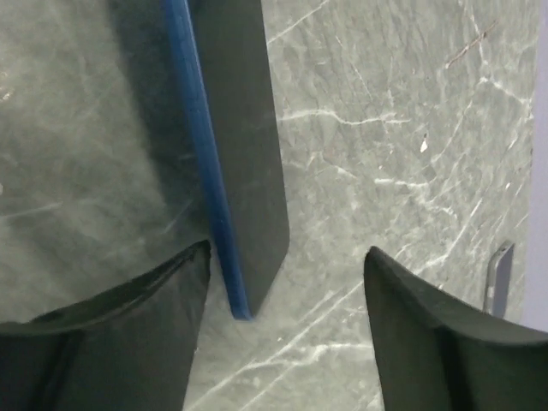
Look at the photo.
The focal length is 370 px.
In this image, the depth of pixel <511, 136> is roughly 43.1 cm.
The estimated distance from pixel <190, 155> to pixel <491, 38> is 32.6 cm.
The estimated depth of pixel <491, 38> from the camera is 33.3 cm.
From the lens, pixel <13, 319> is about 13.7 cm away.
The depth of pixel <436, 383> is 6.6 cm.
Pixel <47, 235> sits 13.8 cm from the camera.
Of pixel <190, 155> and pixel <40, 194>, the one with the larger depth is pixel <190, 155>.
